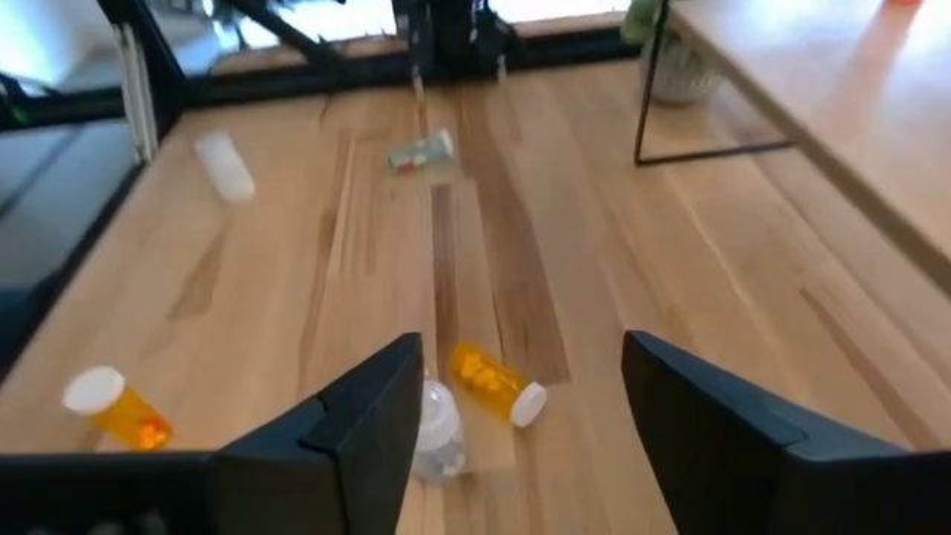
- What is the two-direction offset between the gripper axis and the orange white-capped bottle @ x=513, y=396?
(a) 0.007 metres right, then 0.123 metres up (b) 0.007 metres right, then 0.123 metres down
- b
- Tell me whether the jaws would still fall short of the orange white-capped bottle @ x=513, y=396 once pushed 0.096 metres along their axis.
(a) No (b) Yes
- b
